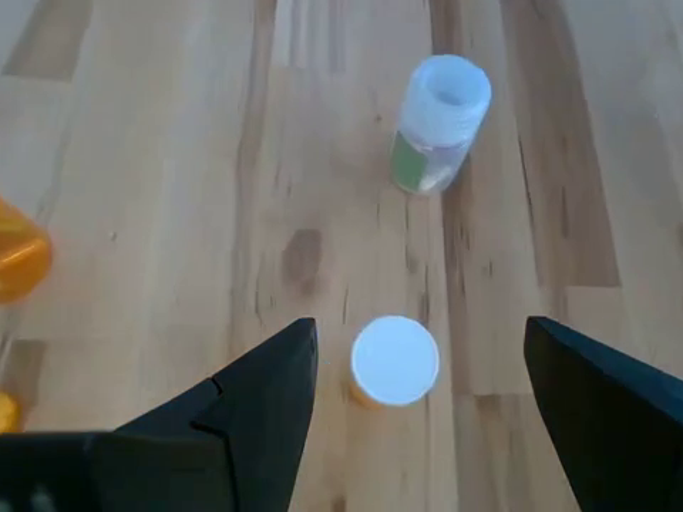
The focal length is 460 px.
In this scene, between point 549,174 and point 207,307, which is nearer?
point 207,307

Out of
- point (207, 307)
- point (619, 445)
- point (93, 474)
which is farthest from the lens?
point (207, 307)

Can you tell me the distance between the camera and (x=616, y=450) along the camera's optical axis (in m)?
0.068

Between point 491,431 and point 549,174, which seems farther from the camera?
point 549,174

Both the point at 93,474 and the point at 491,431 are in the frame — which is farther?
the point at 491,431

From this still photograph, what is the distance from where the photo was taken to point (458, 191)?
0.227 meters

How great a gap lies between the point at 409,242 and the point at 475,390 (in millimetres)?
73

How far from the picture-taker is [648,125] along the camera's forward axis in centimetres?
24.6

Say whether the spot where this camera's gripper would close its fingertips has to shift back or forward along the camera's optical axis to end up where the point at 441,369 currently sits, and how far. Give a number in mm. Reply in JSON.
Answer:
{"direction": "forward", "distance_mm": 86}

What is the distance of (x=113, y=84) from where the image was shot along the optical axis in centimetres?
23.9

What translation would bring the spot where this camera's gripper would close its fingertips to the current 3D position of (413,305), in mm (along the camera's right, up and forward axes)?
(12, -3, 98)

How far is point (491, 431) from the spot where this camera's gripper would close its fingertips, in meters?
0.097

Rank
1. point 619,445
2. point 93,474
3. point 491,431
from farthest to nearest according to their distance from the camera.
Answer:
point 491,431, point 619,445, point 93,474

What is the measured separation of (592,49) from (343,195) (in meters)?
0.183

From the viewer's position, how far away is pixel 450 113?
171 mm

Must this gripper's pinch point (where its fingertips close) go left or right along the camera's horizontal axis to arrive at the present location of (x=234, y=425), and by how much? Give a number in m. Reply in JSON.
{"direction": "left", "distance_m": 0.035}

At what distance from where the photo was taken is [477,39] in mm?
263

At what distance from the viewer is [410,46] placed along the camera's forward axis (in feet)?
0.848

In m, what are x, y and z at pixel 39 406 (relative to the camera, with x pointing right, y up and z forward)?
(-0.115, -0.057, 0.185)

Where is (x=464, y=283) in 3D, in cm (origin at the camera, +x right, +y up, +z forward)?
(5.7, -1.3, 21.0)

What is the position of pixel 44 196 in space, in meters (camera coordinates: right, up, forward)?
(-0.131, 0.026, 0.216)

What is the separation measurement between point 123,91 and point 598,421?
0.815ft

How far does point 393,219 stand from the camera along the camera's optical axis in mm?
220

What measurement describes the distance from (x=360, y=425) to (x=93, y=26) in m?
0.242

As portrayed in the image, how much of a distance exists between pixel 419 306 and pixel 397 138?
0.075 meters

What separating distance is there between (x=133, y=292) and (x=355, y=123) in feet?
0.431

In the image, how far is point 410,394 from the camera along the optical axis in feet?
0.439
